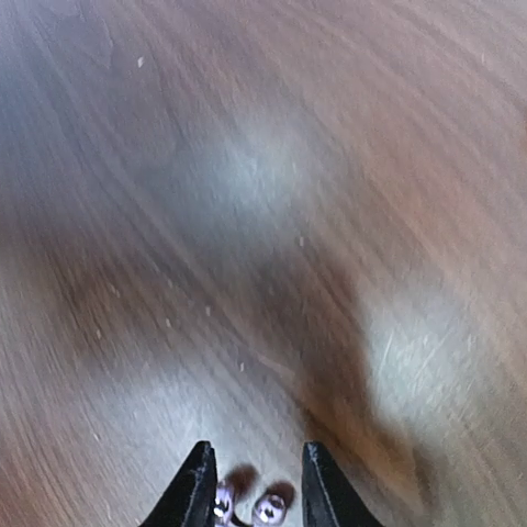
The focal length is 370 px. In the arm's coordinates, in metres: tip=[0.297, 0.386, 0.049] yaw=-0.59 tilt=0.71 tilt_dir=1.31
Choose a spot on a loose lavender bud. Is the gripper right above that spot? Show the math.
Loose lavender bud: at (271, 508)
Where the gripper would land: (286, 433)
Gap right in the picture ≈ -0.006 m
Gap up in the picture ≈ -0.032 m
Picture right, in the arm's axes = (cos(yaw), sin(yaw)) = (cos(-0.59), sin(-0.59)) = (0.831, -0.556)
Picture up, in the arm's axes = (-sin(yaw), cos(yaw)) = (0.556, 0.831)
Move = gap right · picture right + gap up · picture up = -0.006 · (0.831, -0.556) + (-0.032) · (0.556, 0.831) = (-0.023, -0.023) m
Target = tip + move = (0.297, 0.386) + (-0.023, -0.023) = (0.274, 0.363) m
Length of the move = √((-0.023)² + (-0.023)²) = 0.033 m
Lined up (within 0.02 m)? 0.033 ≥ 0.02, so no
